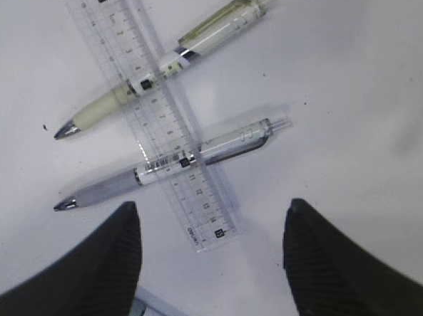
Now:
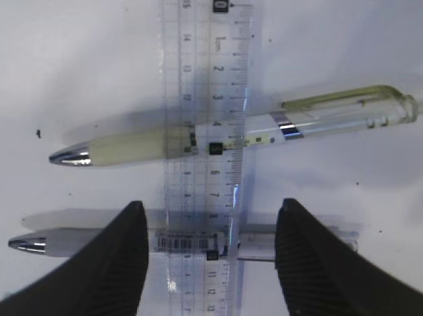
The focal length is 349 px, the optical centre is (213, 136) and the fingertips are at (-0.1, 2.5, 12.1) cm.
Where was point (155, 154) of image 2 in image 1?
[111, 104]
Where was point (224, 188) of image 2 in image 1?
[166, 110]
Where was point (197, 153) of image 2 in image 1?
[136, 92]
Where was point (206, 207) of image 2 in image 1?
[162, 128]
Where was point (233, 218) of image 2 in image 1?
[183, 129]
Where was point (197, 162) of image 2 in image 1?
[139, 98]
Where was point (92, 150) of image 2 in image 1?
[75, 120]
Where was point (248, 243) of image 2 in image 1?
[207, 145]
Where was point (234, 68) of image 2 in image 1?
[129, 28]
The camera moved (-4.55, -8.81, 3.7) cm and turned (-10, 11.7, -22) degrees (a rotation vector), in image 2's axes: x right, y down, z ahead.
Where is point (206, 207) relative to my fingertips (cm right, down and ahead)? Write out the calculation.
Same point in image 1: (162, 128)
Lens distortion: small
Without the rotation = (162, 128) rotated by (10, -11.7, 22) degrees = (105, 31)
Disparity in y = 31 - 207 = -176 px
Pixels from centre = 31 - 136 = -105 px
Depth = (focal length * move down - pixels from centre * move ahead) / disparity = (349 * (-8.81) - (-105) * 3.7) / (-176) = (-3074.69 - (-388.5)) / (-176) = -2686.19 / (-176) = 15.3 cm
Right of the camera = (x - centre x) * depth / focal length = (206 - 213) * 15.3 / 349 = -0.3 cm
Down from the camera = (y - centre y) * depth / focal length = (207 - 136) * 15.3 / 349 = 3.1 cm
From the fingertips = (right, down, depth) - fingertips = (-0.3, 3.1, 15.3) - (-0.1, 2.5, 12.1) = (-0.2, 0.6, 3.2) cm
Is that point where the fingertips would close? no
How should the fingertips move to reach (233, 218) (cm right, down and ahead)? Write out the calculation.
Same point in image 1: (183, 129)
Lens distortion: small
Without the rotation = (183, 129) rotated by (10, -11.7, 22) degrees = (126, 41)
Disparity in y = 41 - 218 = -177 px
Pixels from centre = 41 - 136 = -95 px
Depth = (focal length * move down - pixels from centre * move ahead) / disparity = (349 * (-8.81) - (-95) * 3.7) / (-177) = (-3074.69 - (-351.5)) / (-177) = -2723.19 / (-177) = 15.4 cm
Right of the camera = (x - centre x) * depth / focal length = (233 - 213) * 15.4 / 349 = 0.9 cm
Down from the camera = (y - centre y) * depth / focal length = (218 - 136) * 15.4 / 349 = 3.6 cm
From the fingertips = (right, down, depth) - fingertips = (0.9, 3.6, 15.4) - (-0.1, 2.5, 12.1) = (1.0, 1.1, 3.3) cm
Is that point where the fingertips would close? no
